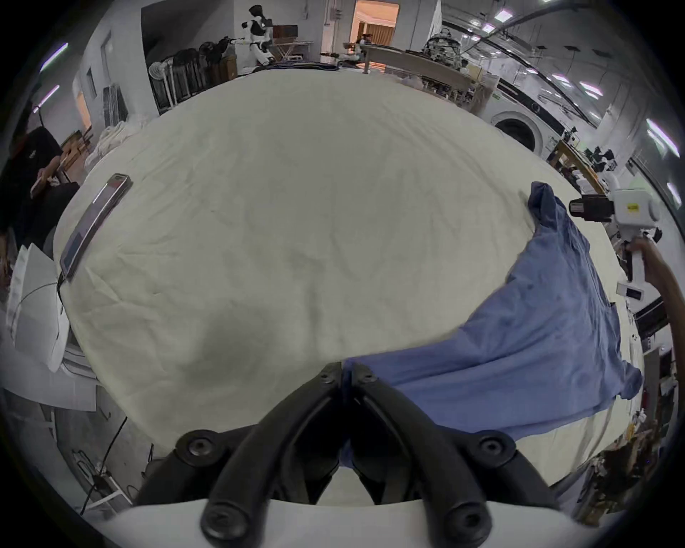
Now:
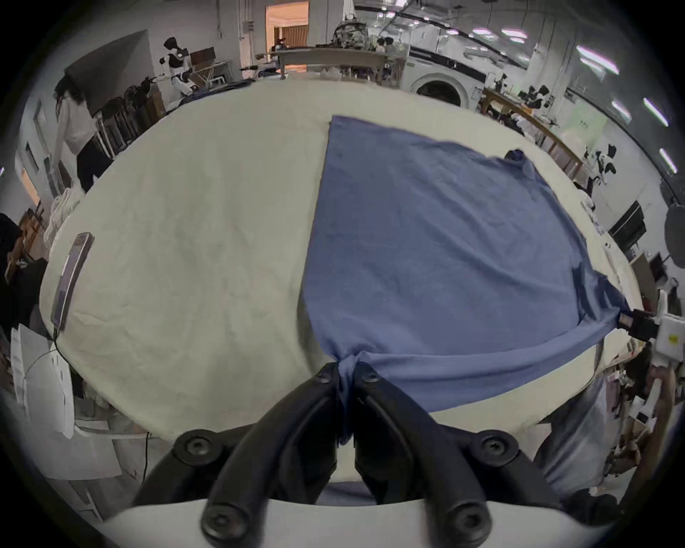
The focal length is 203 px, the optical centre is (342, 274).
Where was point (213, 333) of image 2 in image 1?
[272, 376]
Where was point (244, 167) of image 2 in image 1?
[341, 157]
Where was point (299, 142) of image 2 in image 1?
[405, 148]
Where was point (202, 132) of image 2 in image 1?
[286, 100]
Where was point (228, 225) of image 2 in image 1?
[316, 229]
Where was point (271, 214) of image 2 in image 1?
[375, 234]
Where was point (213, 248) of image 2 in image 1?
[292, 256]
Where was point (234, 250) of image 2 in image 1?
[322, 269]
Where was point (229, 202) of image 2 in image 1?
[319, 197]
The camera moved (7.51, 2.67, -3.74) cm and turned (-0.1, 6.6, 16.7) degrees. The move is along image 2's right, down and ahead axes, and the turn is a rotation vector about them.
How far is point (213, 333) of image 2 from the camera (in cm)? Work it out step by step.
Same point in image 1: (272, 376)
Lens distortion: too large to triangulate
Depth: about 14.9 cm
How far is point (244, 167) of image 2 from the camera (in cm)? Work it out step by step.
Same point in image 1: (341, 157)
Lens distortion: too large to triangulate
Depth: about 24.1 cm
